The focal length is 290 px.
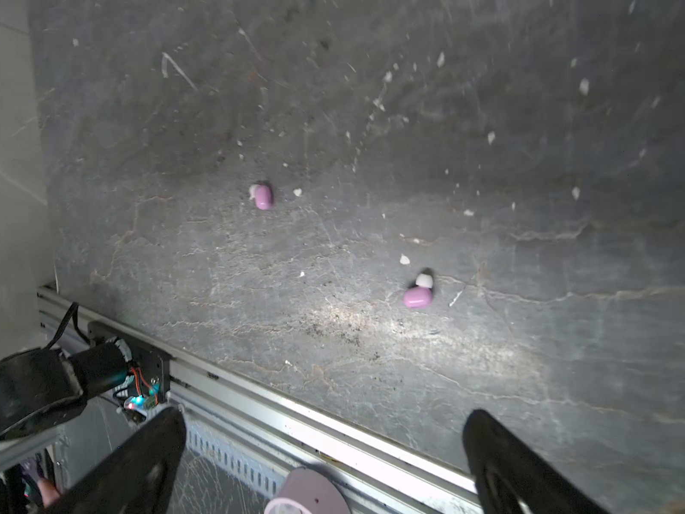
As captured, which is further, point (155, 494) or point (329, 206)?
point (329, 206)

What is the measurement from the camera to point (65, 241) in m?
0.47

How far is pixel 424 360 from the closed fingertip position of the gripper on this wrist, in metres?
0.16

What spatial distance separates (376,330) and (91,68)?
49.9 cm

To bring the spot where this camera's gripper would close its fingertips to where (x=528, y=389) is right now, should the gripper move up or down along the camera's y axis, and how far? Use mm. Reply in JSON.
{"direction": "down", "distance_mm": 36}

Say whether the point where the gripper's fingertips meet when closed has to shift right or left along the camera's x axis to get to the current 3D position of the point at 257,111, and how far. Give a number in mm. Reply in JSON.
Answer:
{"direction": "left", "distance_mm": 75}

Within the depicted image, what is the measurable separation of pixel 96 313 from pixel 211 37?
17.34 inches

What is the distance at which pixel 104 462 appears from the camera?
0.07 m

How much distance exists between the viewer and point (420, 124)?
0.21 m

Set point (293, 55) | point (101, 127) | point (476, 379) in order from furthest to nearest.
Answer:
point (101, 127) → point (293, 55) → point (476, 379)

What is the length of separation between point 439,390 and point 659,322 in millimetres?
136

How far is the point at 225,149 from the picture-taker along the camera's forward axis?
0.968 ft

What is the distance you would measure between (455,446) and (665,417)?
0.411ft

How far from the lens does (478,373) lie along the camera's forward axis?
22.0cm

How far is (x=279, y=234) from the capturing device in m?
0.28

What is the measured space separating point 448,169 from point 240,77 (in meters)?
0.21

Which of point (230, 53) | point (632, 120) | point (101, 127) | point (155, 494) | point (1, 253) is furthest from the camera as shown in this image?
point (1, 253)

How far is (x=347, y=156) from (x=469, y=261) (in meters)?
0.12

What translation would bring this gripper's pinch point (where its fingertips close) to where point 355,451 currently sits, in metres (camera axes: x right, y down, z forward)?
(0.018, 0.122, 0.179)

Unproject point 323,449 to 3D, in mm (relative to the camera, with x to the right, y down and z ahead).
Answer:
(-20, 183, 289)

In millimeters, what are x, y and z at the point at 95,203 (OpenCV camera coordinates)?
(-376, -77, 415)

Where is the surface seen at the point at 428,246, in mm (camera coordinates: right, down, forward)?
(65, -7, 224)

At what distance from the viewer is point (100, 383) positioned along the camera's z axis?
36.6cm

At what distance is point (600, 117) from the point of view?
6.91 inches

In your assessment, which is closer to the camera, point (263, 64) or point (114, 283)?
point (263, 64)

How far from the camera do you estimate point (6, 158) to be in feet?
1.59
